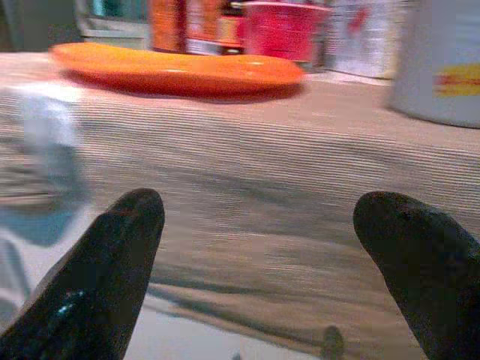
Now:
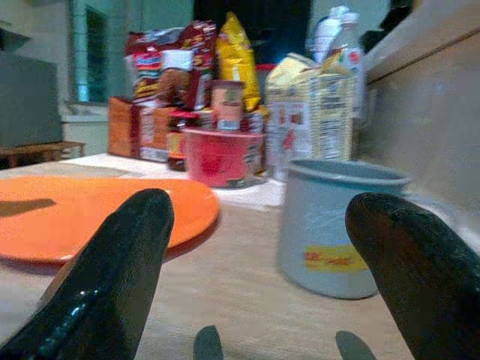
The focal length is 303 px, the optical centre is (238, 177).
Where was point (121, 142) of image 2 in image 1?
[166, 34]
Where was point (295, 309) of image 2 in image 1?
[430, 131]
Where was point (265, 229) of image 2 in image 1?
[355, 92]
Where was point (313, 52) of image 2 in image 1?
out of view
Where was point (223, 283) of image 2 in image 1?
[342, 114]
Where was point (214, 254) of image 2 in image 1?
[318, 100]
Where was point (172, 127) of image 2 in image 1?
[224, 11]
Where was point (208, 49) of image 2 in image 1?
out of view
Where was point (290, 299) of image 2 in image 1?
[421, 126]
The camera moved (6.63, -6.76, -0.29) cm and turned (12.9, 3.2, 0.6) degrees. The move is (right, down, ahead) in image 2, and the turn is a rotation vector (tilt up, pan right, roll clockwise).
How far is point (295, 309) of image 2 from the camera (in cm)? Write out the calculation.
Same point in image 1: (430, 131)
Lens distortion: small
Without the rotation = (430, 131) rotated by (-12.9, -3.2, -0.6) degrees = (405, 198)
Shift in y = 198 − 309 = -111 px
Pixels from centre = 198 − 177 = 21 px
Depth = (focal length × move down − pixels from centre × move ahead) ÷ shift = (303 × (-6.76) − 21 × (-0.29)) ÷ (-111) = (-2048.28 − (-6.09)) ÷ (-111) = -2042.19 ÷ (-111) = 18.4 cm
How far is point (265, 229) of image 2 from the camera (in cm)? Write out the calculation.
Same point in image 1: (355, 92)
Lens distortion: small
Without the rotation = (355, 92) rotated by (-12.9, -3.2, -0.6) degrees = (332, 162)
Shift in x = 332 − 265 = 67 px
Pixels from centre = 332 − 238 = 94 px
Depth = (focal length × move right − pixels from centre × move ahead) ÷ shift = (303 × 6.63 − 94 × (-0.29)) ÷ 67 = (2008.89 − (-27.26)) ÷ 67 = 2036.15 ÷ 67 = 30.4 cm
